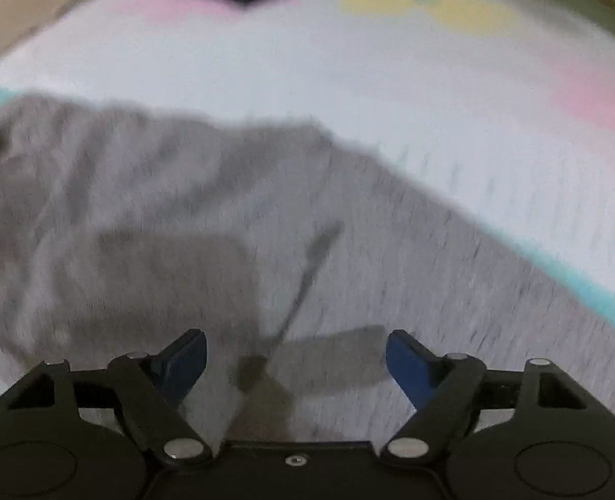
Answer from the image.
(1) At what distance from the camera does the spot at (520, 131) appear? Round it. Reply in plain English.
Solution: The z-distance from the camera to the spot at (520, 131) is 29 cm.
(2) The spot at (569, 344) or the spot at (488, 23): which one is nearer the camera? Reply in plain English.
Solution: Of the spot at (569, 344) and the spot at (488, 23), the shallower in depth is the spot at (569, 344).
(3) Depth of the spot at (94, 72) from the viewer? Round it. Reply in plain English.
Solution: Along the camera's viewing axis, the spot at (94, 72) is 34 cm out.
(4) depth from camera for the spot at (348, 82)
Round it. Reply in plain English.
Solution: The depth of the spot at (348, 82) is 32 cm.
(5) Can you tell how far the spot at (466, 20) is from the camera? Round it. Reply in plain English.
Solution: The distance between the lens and the spot at (466, 20) is 44 cm.
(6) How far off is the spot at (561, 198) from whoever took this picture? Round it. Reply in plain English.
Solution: The spot at (561, 198) lies at roughly 25 cm from the camera.
